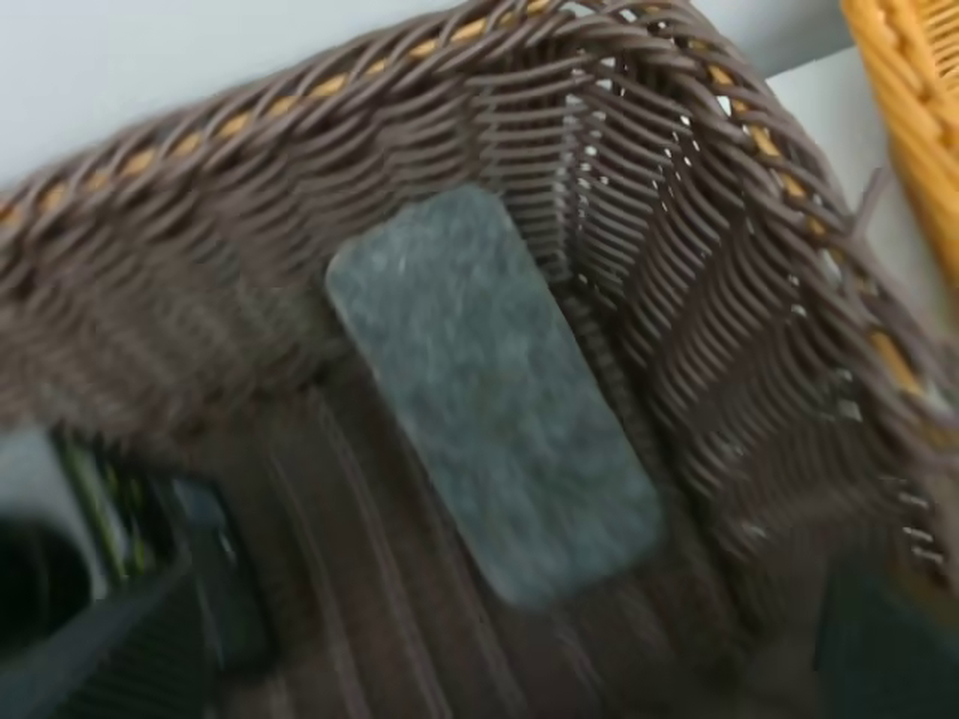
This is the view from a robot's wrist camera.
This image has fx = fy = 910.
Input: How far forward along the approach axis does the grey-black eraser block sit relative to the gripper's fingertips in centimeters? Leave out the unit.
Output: 14.4
